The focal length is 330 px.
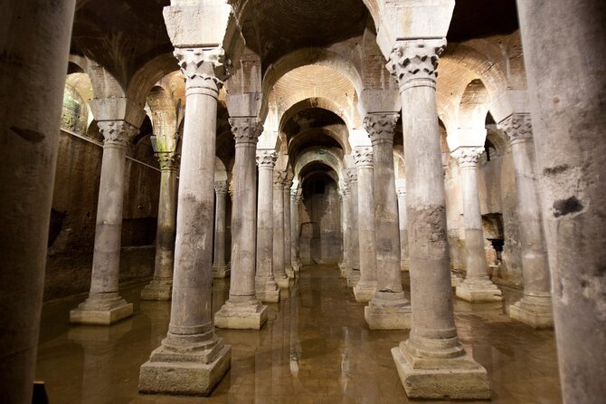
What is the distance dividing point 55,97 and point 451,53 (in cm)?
862

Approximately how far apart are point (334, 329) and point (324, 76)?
776 cm

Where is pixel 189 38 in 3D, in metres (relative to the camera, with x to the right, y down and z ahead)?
(-1.54, -2.22, 4.46)

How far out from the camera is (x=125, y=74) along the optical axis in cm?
815

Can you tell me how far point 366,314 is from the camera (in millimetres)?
6516

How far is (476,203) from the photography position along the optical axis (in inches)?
388

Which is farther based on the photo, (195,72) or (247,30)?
(247,30)

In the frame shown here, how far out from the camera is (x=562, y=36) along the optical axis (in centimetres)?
168

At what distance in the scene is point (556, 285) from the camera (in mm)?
1644

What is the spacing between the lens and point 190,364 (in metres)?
3.79

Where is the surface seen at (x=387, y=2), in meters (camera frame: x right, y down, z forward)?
(1.15, -2.72, 4.47)

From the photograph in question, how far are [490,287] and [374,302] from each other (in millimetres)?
4724

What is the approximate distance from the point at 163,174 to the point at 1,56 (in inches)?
381

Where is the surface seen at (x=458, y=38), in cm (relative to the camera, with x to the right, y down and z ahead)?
(368, -387, 779)

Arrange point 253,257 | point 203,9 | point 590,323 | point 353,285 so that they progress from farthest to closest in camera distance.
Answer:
point 353,285, point 253,257, point 203,9, point 590,323

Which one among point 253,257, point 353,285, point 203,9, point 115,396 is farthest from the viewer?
point 353,285

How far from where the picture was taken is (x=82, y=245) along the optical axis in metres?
10.8

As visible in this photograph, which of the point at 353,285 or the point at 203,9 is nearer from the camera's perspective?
the point at 203,9

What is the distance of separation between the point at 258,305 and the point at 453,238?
1143 cm

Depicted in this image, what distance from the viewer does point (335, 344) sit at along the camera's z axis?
17.7ft

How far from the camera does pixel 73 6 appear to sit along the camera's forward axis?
201 centimetres

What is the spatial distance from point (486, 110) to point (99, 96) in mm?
10874

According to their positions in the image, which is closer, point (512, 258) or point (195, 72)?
point (195, 72)
